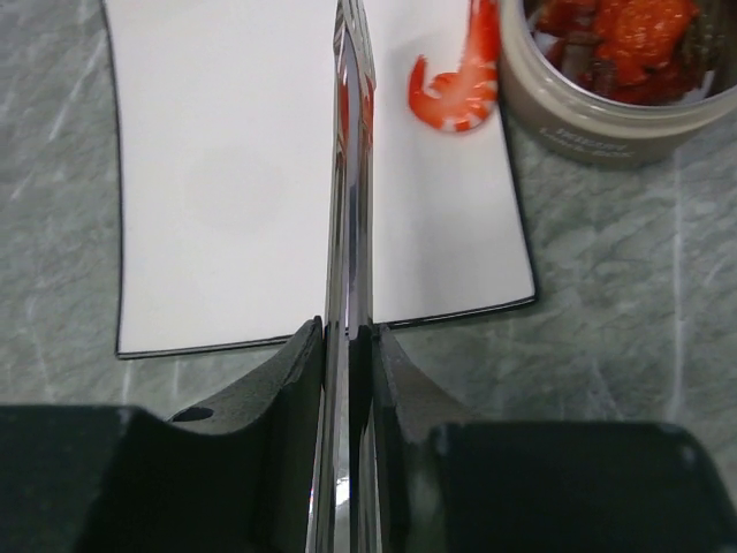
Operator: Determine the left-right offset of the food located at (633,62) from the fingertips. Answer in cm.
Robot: right 12 centimetres
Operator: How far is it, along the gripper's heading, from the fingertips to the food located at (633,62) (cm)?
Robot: 12 centimetres
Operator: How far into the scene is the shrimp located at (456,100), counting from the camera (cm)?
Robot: 23 centimetres
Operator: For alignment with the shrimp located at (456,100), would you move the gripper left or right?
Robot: right
